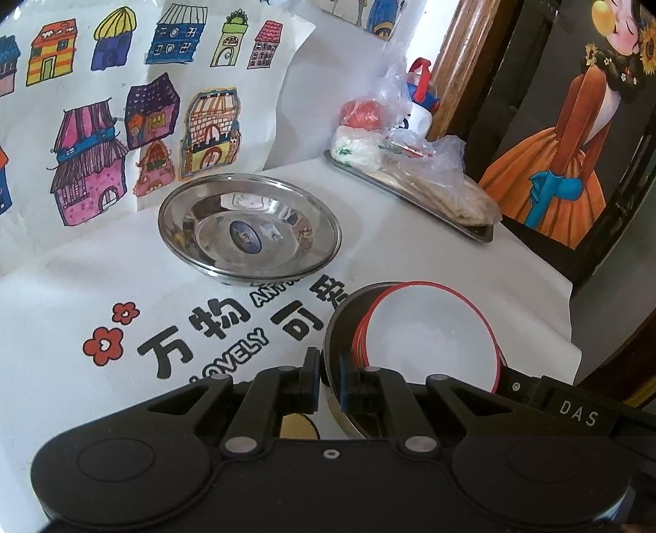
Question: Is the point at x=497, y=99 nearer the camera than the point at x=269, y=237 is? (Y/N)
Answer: N

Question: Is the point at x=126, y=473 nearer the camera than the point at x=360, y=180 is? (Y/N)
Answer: Y

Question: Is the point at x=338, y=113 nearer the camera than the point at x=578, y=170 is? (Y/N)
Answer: Y

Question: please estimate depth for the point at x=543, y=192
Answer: 31.8 inches

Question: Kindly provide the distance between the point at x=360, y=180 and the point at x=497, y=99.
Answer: 21.6 inches

